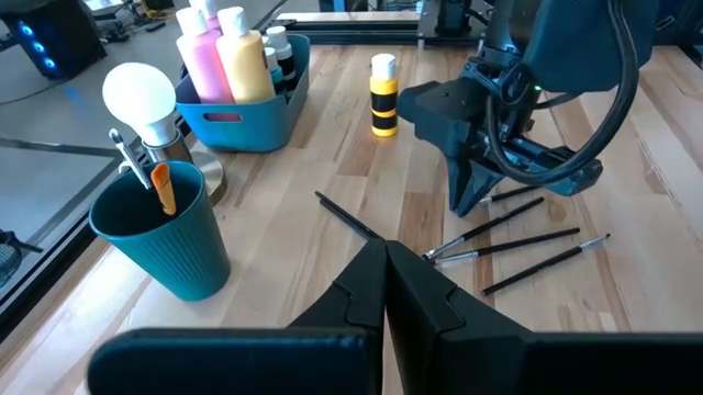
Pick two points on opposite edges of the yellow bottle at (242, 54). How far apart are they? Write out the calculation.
Actual size ≈ 4.6 cm
Endpoints: (222, 60), (262, 50)
Apparent size = √((262 − 222)² + (60 − 50)²) = 41 px
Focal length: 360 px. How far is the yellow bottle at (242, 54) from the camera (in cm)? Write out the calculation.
Distance = focal length × actual size / apparent size = 360 × 4.6 / 41 = 40.4 cm
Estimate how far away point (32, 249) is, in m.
1.310
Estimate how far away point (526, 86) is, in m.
0.256
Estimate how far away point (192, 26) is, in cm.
38.3
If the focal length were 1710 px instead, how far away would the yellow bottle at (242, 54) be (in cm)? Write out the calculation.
Distance = focal length × actual size / apparent size = 1710 × 4.6 / 41 = 191.9 cm
